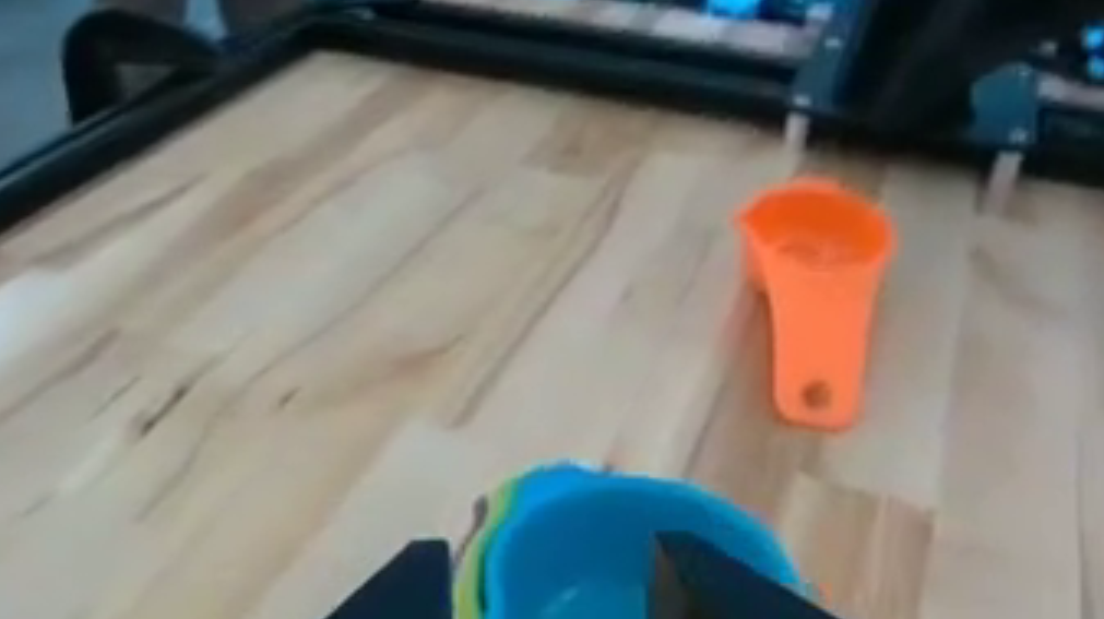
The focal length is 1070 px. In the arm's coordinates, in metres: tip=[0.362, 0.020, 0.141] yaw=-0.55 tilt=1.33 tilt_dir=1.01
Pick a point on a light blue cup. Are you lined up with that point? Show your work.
Light blue cup: pixel (574, 545)
Where the gripper would land if it went straight down: below the picture
Offset right in the picture ~ 0.023 m
Offset up in the picture ~ 0.104 m
Picture right, in the arm's axes = (cos(yaw), sin(yaw)) = (cos(-0.55), sin(-0.55)) = (0.853, -0.523)
Picture up, in the arm's axes = (-sin(yaw), cos(yaw)) = (0.523, 0.853)
Move = offset right * picture right + offset up * picture up = 0.023 * (0.853, -0.523) + 0.104 * (0.523, 0.853) = (0.074, 0.077) m
Target = tip + move = (0.362, 0.020) + (0.074, 0.077) = (0.436, 0.097) m
Length of the move = sqrt(0.074**2 + 0.077**2) = 0.107 m
Lined up (within 0.02 m)? 0.107 >= 0.02, so no
